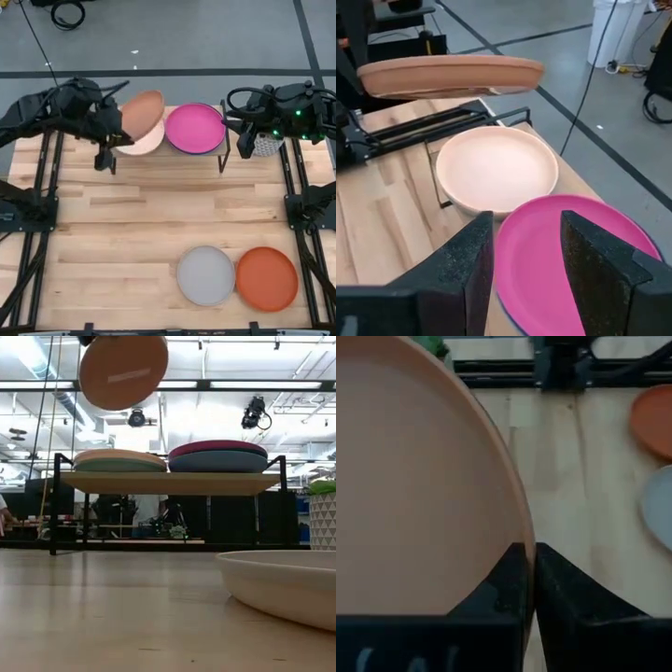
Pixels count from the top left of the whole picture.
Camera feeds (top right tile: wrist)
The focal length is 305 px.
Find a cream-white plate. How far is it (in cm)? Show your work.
Position in the image: (496, 168)
Endpoints: (435, 172), (559, 172)
Size in pixels = 559 - 435 = 124 px
True size ≈ 18.7 cm
Depth = focal length · true size / size in pixels = 305 · 18.7 / 124 = 46.0 cm
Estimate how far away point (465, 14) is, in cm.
375.5
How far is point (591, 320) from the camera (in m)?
0.080
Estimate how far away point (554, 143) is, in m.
2.057
